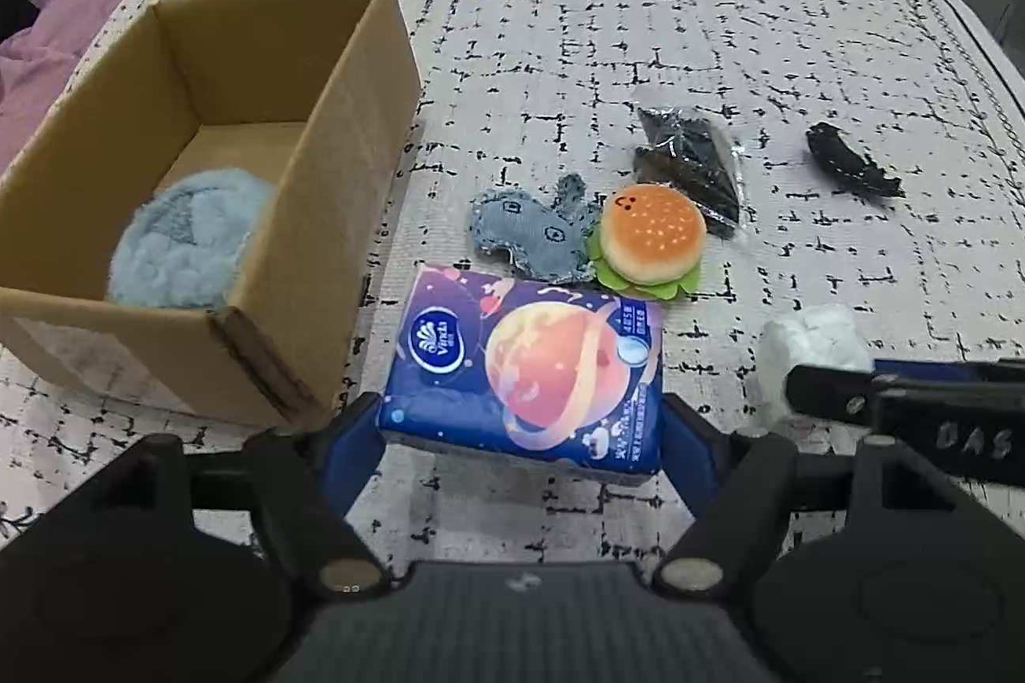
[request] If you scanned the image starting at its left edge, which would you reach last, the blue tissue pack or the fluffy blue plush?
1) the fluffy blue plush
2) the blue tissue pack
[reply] 2
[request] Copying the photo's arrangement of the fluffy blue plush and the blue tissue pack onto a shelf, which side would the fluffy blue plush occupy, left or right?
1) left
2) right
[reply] 1
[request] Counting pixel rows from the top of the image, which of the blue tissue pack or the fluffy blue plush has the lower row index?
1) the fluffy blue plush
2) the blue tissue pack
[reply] 1
